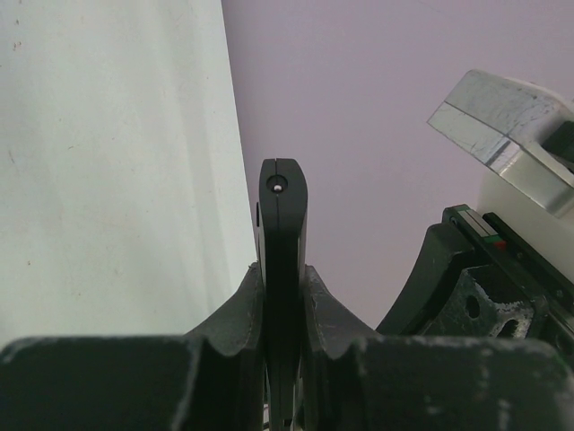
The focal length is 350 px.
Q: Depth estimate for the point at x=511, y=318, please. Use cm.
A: 11 centimetres
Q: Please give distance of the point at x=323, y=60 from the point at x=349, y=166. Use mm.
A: 211 millimetres
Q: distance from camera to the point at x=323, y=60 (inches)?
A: 27 inches
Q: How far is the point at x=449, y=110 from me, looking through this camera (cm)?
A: 12 centimetres
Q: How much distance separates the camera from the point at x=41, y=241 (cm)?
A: 21 centimetres
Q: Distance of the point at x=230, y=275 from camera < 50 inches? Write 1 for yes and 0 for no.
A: 1
